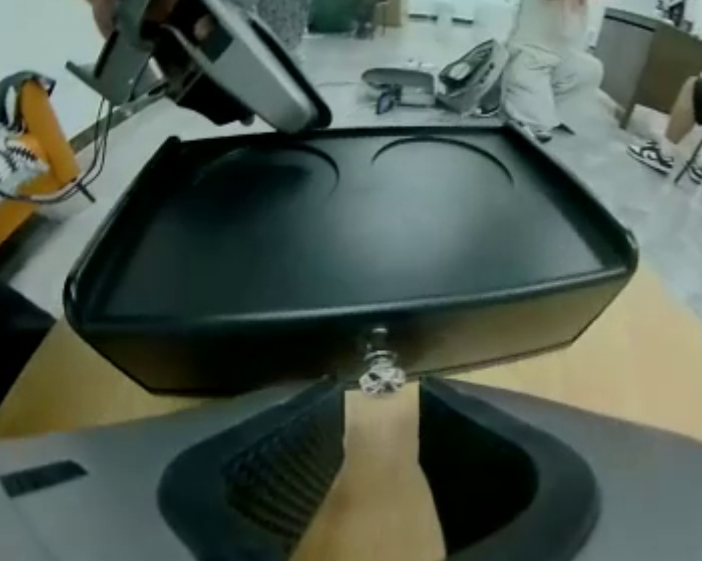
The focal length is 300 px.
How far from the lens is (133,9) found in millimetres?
107

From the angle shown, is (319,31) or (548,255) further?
(319,31)

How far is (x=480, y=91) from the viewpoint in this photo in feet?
4.14

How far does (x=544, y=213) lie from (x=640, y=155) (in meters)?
1.95

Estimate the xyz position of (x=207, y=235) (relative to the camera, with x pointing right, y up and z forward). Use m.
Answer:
(-0.065, 0.019, 0.130)

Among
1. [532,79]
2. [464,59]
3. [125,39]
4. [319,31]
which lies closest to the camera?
[125,39]

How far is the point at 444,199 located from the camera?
143mm

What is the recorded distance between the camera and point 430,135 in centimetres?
18.2

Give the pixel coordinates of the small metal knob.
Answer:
(374,369)

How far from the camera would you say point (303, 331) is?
0.11 metres

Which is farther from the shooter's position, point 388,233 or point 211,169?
point 211,169

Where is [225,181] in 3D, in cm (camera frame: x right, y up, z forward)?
(-7.0, 5.3, 15.5)

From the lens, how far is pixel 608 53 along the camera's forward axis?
134.9cm

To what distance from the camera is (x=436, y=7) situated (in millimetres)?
4094

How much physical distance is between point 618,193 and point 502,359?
4.560 feet

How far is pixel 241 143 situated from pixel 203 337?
13.0cm

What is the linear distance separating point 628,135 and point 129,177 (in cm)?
282.1

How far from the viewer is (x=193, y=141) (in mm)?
177
